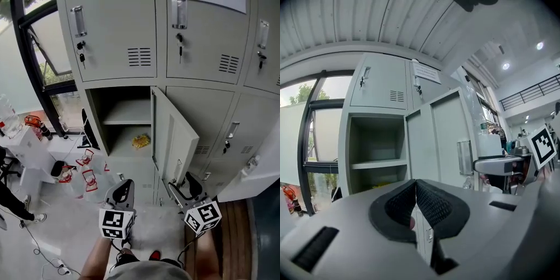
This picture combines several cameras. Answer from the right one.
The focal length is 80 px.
Of the door seen at [438, 142] and point [409, 165], the more distant from the viewpoint is point [409, 165].
Of point [374, 154] and point [481, 100], the more distant from the viewpoint is point [481, 100].
Of point [425, 102] and point [439, 162], the more distant from the viewpoint is point [425, 102].
Of point [426, 82] and point [421, 182], the more distant from the viewpoint is point [426, 82].
